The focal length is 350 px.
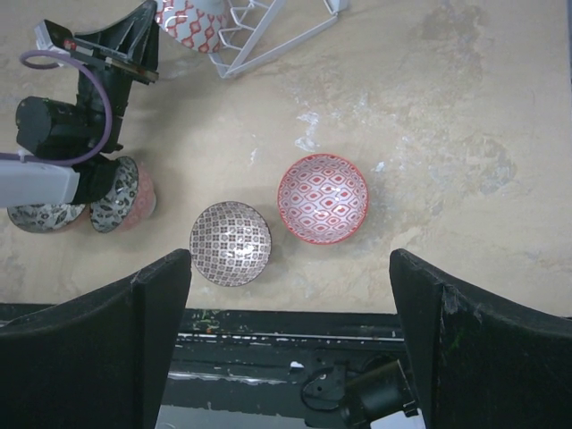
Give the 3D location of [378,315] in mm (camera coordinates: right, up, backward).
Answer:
(121, -134, -492)

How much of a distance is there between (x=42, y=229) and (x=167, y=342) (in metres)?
0.503

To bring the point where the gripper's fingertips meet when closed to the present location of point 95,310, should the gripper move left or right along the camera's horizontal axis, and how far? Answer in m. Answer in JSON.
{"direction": "left", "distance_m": 0.047}

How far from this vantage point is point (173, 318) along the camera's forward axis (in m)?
0.130

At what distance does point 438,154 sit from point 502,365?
1.516 feet

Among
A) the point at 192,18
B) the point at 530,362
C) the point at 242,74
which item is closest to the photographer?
the point at 530,362

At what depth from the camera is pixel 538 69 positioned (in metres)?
0.461

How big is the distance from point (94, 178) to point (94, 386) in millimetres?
464

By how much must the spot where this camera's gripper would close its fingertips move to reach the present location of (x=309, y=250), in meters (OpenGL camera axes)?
(0.027, -0.030, -0.361)

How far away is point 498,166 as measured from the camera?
1.532 feet

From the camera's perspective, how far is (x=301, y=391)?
0.500 m

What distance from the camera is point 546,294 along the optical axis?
1.481 ft

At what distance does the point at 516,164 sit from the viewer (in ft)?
1.519

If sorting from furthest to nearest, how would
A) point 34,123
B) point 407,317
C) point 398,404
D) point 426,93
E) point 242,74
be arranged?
point 242,74 > point 426,93 > point 34,123 > point 398,404 > point 407,317

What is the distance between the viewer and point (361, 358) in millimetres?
479

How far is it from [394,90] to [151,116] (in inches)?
14.97

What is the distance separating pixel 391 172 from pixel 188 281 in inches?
15.79

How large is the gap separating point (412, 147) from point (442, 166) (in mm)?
49

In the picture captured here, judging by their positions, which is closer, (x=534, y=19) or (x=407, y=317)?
(x=407, y=317)

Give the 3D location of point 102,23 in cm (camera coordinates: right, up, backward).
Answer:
(-32.3, 33.3, -58.9)

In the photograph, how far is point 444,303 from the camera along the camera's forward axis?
0.091 metres

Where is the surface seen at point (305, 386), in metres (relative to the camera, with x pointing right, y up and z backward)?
(0.019, -0.239, -0.500)

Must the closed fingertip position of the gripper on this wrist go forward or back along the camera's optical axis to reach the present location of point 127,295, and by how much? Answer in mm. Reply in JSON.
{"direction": "back", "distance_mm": 52}

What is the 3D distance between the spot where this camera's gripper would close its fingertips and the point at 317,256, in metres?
0.363

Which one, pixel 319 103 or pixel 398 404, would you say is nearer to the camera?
pixel 398 404

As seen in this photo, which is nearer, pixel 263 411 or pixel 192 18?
pixel 192 18

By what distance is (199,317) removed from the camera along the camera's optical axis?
54.0 centimetres
